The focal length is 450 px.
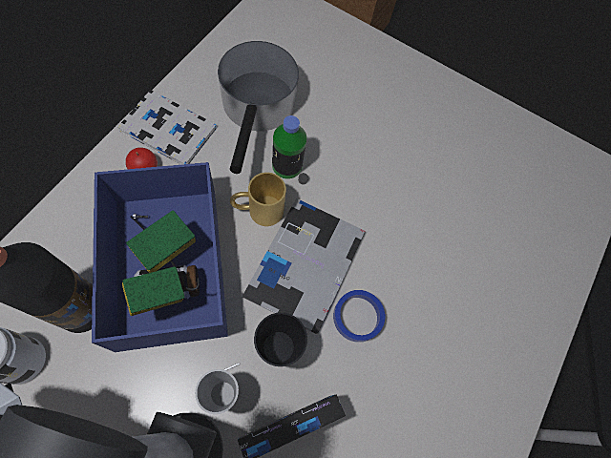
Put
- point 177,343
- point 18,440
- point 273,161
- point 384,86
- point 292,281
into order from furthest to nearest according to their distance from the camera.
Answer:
point 384,86 > point 273,161 > point 292,281 > point 177,343 > point 18,440

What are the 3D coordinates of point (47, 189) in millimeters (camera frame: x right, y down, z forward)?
(-897, -138, 1570)

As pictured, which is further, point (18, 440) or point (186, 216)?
point (186, 216)

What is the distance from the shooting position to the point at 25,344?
0.725 m

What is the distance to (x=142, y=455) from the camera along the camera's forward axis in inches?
11.57

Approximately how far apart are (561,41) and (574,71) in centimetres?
16.9

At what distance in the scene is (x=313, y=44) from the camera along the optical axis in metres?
1.115

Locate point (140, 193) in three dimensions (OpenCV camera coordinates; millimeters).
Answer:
(-324, -70, 889)

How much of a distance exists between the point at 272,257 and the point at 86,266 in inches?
13.90

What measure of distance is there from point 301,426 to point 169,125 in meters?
0.660

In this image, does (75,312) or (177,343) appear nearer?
(75,312)

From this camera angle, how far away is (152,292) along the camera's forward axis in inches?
28.51

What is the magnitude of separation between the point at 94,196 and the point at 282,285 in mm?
370

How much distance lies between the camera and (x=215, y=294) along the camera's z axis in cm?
85.8

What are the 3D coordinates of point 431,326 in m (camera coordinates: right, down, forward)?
(0.245, 0.189, 0.875)

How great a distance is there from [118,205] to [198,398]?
43.2 centimetres

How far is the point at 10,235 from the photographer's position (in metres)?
0.869

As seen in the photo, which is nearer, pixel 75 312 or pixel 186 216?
pixel 75 312

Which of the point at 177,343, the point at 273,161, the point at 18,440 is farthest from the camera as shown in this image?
the point at 273,161

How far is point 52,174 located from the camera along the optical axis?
1.593 meters

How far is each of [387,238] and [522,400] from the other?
0.392m

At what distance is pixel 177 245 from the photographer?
2.567ft

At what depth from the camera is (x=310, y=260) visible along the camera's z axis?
0.890 meters
